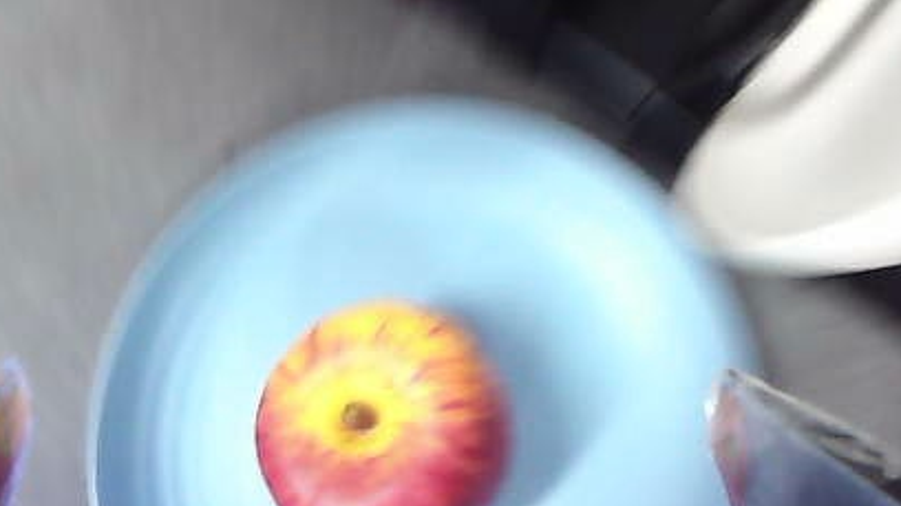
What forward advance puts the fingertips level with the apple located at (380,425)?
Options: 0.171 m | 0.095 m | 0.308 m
0.095 m
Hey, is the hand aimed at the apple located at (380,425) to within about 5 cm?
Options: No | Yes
No
